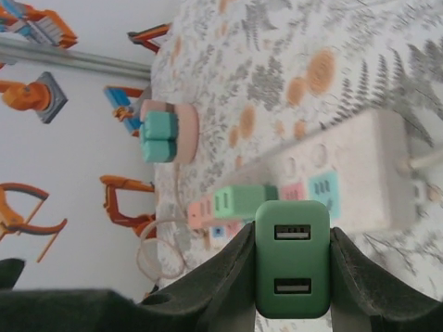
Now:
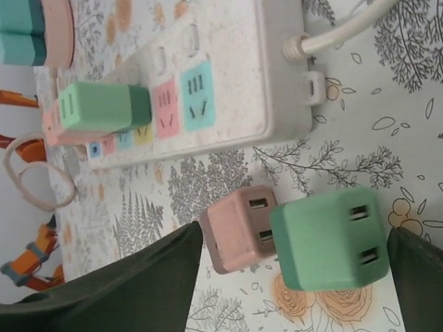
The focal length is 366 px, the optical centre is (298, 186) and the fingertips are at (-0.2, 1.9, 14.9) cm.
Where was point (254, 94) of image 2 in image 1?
[375, 198]
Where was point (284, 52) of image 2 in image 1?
[396, 167]
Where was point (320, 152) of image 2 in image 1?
[423, 239]
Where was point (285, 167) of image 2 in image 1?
[393, 250]
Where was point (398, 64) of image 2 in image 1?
out of view
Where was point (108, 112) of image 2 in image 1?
[250, 205]
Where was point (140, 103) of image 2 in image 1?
[271, 198]
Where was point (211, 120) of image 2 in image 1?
[337, 214]
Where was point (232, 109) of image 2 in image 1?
[355, 208]
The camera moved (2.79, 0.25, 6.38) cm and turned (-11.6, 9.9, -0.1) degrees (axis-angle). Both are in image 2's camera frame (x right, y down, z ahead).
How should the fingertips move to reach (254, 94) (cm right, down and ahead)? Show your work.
Same point in image 1: (375, 198)
Lens distortion: small
With the camera's turn undone = (375, 198) rotated by (11.6, -9.9, 0.1) degrees = (311, 124)
Disparity in x = 311 - 254 = 57 px
Pixels from centre = 311 - 298 = 13 px
Depth = (focal length * move right - pixels from centre * move ahead) / disparity = (366 * 2.79 - 13 * 6.38) / 57 = (1021.14 - 82.94) / 57 = 938.2 / 57 = 16.5 cm
Right of the camera = (x - centre x) * depth / focal length = (254 - 298) * 16.5 / 366 = -2.0 cm
Down from the camera = (y - centre y) * depth / focal length = (94 - 186) * 16.5 / 366 = -4.1 cm
From the fingertips = (right, down, depth) - fingertips = (-2.0, -4.1, 16.5) - (-0.2, 1.9, 14.9) = (-1.8, -6.0, 1.6) cm
Between the fingers? no
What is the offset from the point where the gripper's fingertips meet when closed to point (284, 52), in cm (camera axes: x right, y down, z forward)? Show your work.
Same point in image 1: (396, 167)
Lens distortion: small
With the camera's turn undone = (396, 167) rotated by (11.6, -9.9, 0.1) degrees = (332, 93)
Disparity in x = 332 - 284 = 48 px
Pixels from centre = 332 - 298 = 34 px
Depth = (focal length * move right - pixels from centre * move ahead) / disparity = (366 * 2.79 - 34 * 6.38) / 48 = (1021.14 - 216.92) / 48 = 804.22 / 48 = 16.8 cm
Right of the camera = (x - centre x) * depth / focal length = (284 - 298) * 16.8 / 366 = -0.6 cm
Down from the camera = (y - centre y) * depth / focal length = (52 - 186) * 16.8 / 366 = -6.2 cm
From the fingertips = (right, down, depth) - fingertips = (-0.6, -6.2, 16.8) - (-0.2, 1.9, 14.9) = (-0.4, -8.1, 1.9) cm
Between the fingers? no
